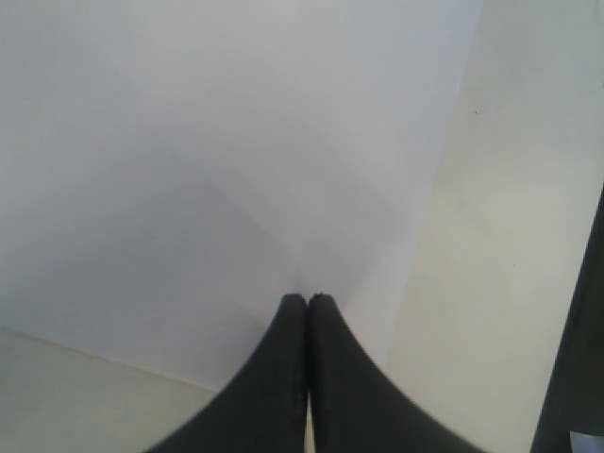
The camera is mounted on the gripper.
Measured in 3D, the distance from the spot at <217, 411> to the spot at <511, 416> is 6.1 inches.
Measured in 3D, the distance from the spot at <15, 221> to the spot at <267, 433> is 2.8 inches.
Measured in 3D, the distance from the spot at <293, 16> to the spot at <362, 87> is 1.3 inches.
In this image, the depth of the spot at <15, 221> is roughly 3.9 inches.
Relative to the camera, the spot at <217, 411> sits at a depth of 2.7 inches.
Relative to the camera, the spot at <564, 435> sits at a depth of 7.7 inches.
